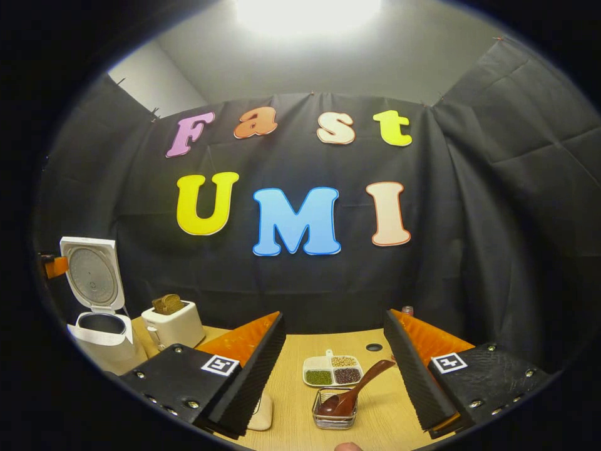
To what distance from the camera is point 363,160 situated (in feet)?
2.700

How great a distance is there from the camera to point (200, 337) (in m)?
0.556

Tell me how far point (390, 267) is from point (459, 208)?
17.03 inches

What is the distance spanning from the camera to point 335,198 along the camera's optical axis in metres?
0.800

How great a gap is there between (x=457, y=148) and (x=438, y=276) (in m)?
0.725

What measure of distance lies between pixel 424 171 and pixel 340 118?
1.710 ft

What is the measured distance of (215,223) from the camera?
0.811 m

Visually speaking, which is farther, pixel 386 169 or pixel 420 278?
pixel 386 169

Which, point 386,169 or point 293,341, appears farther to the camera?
point 386,169

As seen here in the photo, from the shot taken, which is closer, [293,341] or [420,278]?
[293,341]

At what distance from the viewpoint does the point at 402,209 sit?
768mm

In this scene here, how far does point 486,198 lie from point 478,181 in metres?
0.102

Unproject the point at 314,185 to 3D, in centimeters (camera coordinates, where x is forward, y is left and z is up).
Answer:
(81.6, -5.5, 18.9)

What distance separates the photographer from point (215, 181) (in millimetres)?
843

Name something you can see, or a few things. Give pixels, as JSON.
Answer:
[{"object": "small wire chopstick holder", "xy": [335, 420]}, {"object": "cooker", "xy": [99, 335]}, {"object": "brown wooden spoon", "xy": [350, 396]}, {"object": "white toaster", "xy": [174, 326]}]

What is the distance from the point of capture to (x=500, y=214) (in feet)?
1.548

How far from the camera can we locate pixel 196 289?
0.773 m

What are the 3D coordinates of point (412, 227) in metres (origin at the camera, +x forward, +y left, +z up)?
(0.751, -0.466, -0.009)
